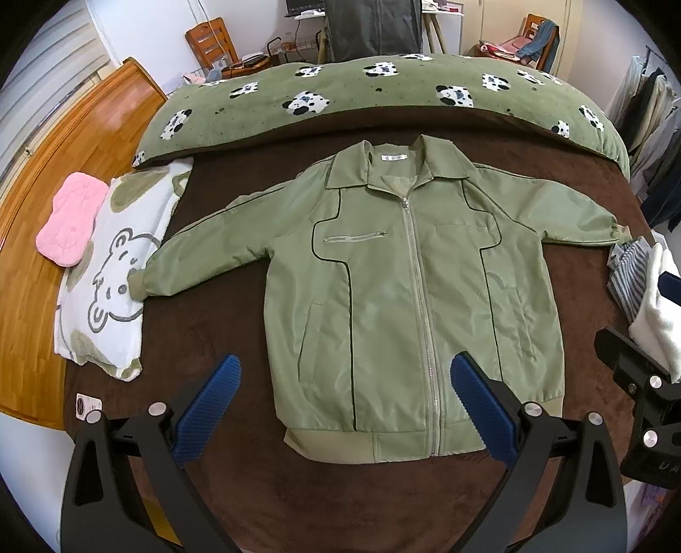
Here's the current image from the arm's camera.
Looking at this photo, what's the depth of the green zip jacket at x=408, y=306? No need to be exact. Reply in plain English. From the viewpoint of this photo, the green zip jacket at x=408, y=306 is 0.42 m away.
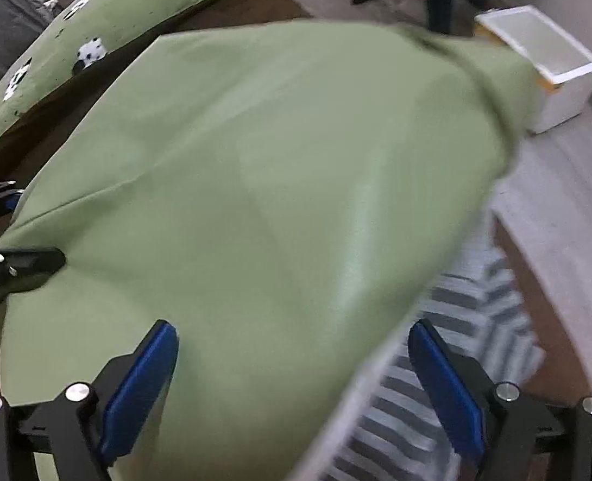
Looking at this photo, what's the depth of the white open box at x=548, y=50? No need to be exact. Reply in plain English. From the viewpoint of this photo, the white open box at x=548, y=50 is 0.62 m away.
